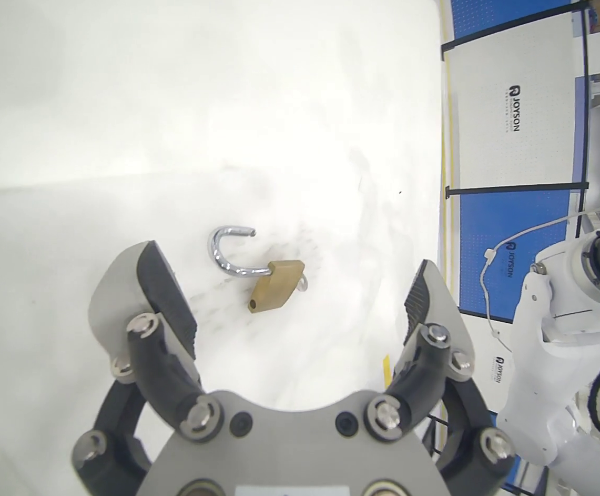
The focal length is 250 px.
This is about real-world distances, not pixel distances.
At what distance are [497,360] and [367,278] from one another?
13.518ft

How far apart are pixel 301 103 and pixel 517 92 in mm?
3207

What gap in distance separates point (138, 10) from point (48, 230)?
0.12 meters

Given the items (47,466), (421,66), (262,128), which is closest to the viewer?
(47,466)

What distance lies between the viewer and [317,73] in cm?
22.8

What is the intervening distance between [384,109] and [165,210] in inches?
12.16

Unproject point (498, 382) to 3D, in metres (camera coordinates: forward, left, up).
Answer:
(3.289, -2.766, -1.869)

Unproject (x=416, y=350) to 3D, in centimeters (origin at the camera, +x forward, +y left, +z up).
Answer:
(8.0, -3.8, -3.4)

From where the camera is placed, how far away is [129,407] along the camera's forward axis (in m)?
0.08

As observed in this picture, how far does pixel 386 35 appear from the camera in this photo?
311 millimetres

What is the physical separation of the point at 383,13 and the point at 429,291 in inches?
14.65

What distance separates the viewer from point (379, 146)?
329 mm

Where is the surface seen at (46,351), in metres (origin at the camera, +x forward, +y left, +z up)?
(0.111, 0.122, -0.050)

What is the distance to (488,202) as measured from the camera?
8.926ft

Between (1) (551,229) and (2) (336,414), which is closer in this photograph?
(2) (336,414)

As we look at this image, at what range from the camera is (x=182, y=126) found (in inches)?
5.81

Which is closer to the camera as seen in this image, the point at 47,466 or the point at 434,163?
the point at 47,466

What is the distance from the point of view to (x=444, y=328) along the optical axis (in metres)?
0.08

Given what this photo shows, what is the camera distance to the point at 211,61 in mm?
156

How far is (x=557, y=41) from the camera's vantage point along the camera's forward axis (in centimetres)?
191.9

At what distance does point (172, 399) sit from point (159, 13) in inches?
7.39

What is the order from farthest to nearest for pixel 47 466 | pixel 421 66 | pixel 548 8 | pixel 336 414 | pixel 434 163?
pixel 548 8 > pixel 434 163 > pixel 421 66 > pixel 47 466 > pixel 336 414

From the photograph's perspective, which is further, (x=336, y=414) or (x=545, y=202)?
(x=545, y=202)
